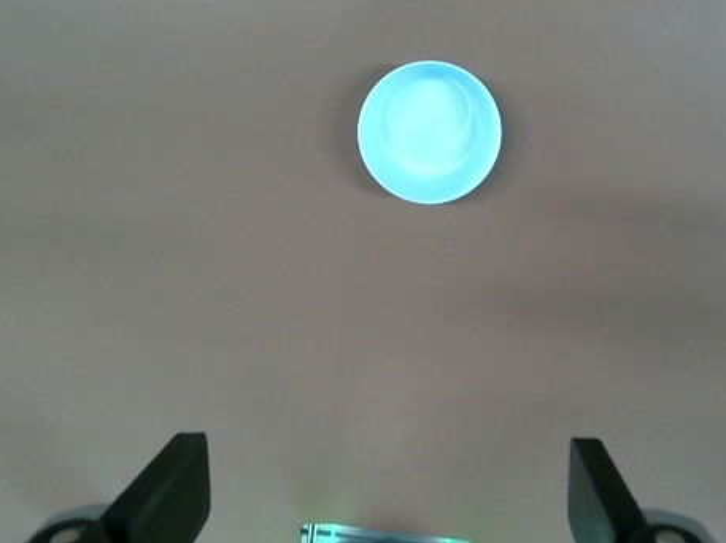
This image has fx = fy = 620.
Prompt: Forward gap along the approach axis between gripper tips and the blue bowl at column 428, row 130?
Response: Roughly 40.5 centimetres

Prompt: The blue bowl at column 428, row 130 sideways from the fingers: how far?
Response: Right 0.9 centimetres

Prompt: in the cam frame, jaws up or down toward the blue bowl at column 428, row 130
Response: Up

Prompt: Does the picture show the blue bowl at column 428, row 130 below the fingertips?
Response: No

